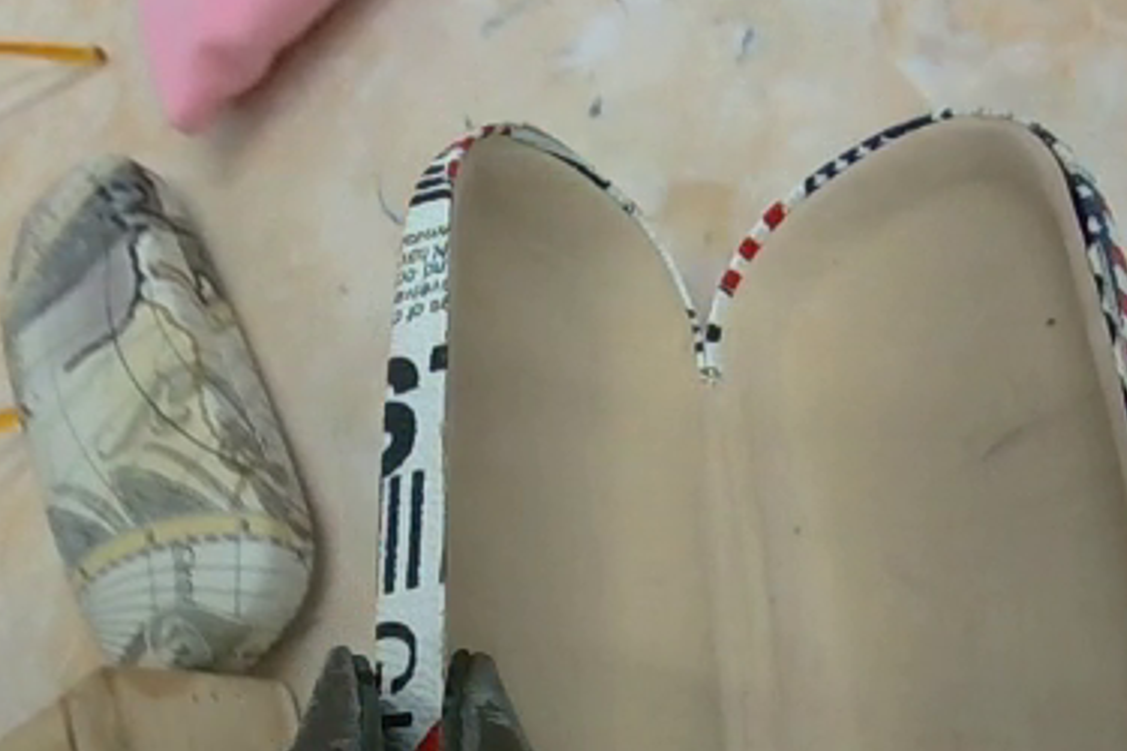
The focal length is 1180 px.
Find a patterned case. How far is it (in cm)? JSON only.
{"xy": [172, 491], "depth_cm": 26.5}
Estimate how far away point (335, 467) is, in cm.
28.1
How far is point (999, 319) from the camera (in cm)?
15.5
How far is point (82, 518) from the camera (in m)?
0.279
